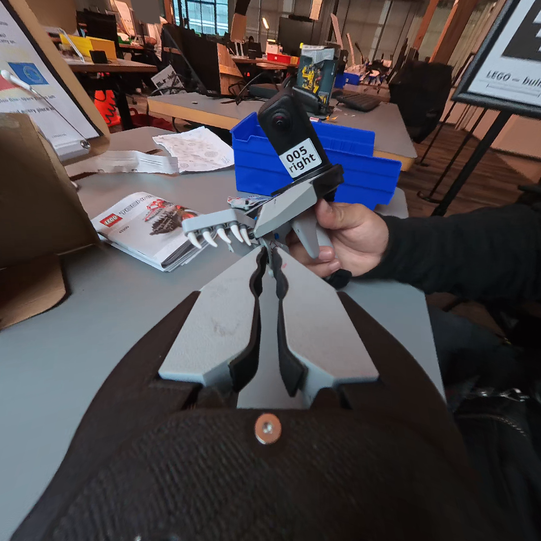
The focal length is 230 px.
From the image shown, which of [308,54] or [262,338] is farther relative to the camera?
[308,54]

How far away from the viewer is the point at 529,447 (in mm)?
173

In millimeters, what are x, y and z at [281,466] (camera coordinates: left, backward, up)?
(-2, -44, -38)

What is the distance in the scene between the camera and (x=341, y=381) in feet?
0.207

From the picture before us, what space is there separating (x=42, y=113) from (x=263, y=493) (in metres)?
0.461

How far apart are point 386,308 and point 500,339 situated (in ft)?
0.736

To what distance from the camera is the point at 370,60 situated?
196.50 inches

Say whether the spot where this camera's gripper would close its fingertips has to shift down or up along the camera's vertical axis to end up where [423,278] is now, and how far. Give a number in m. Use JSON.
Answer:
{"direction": "down", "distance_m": 0.025}

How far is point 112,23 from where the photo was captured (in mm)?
2962

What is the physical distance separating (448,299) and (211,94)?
1295 millimetres

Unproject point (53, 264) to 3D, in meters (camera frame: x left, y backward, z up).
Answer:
(0.236, -0.246, 0.007)

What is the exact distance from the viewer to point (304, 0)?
4709 mm

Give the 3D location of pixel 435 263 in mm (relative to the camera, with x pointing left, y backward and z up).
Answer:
(-195, -268, 8)

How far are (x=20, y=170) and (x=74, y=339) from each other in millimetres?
161

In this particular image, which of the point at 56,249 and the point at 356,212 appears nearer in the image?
the point at 356,212

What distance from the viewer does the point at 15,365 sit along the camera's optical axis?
17.6 cm

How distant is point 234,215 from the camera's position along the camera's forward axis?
0.132 m

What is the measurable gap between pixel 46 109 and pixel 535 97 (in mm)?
908

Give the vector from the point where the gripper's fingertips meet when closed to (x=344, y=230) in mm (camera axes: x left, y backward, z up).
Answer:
(-76, -82, 26)

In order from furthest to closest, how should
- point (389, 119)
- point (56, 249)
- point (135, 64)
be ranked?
point (135, 64) → point (389, 119) → point (56, 249)

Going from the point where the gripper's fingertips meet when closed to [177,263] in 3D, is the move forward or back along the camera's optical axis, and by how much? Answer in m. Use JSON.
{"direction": "forward", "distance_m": 0.122}

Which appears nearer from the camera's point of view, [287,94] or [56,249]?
[287,94]

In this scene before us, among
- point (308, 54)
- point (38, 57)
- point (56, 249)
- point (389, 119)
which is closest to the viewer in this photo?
point (56, 249)

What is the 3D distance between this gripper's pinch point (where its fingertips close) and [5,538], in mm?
208

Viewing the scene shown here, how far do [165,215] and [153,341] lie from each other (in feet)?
0.874

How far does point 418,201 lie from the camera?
7.544ft

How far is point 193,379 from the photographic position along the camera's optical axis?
0.063 meters
